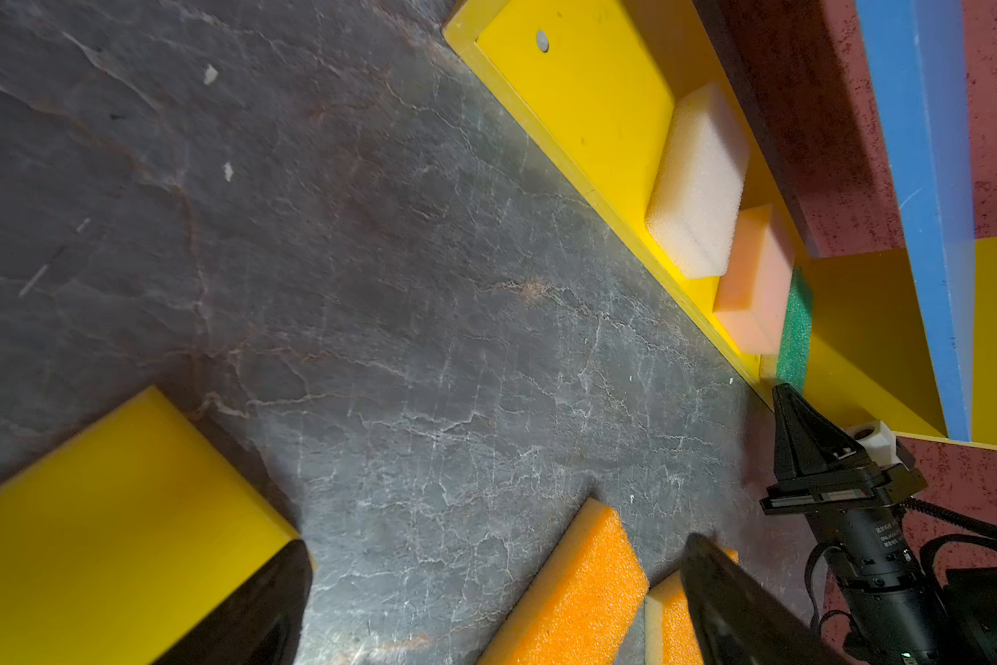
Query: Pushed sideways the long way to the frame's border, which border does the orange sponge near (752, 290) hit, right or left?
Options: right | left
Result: left
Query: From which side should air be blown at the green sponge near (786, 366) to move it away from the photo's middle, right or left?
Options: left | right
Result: left
